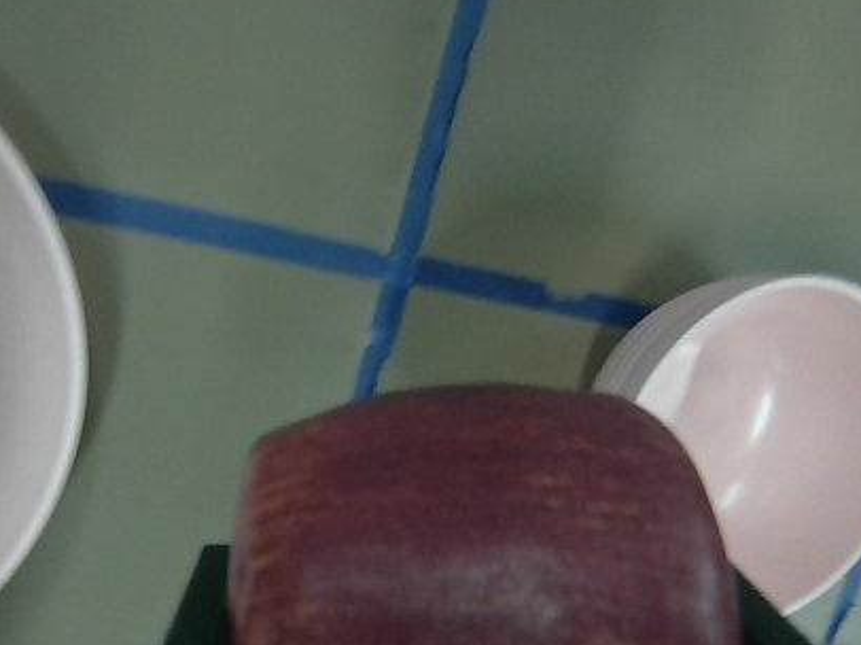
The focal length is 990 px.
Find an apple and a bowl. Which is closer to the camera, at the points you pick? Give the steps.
Apple: pixel (486, 629), depth ≈ 11.6 cm
Bowl: pixel (783, 378), depth ≈ 36.1 cm
Comparison: 11.6 < 36.1
Closer to the camera: apple
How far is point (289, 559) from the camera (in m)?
0.124
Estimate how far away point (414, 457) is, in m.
0.130
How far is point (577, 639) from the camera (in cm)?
11.5
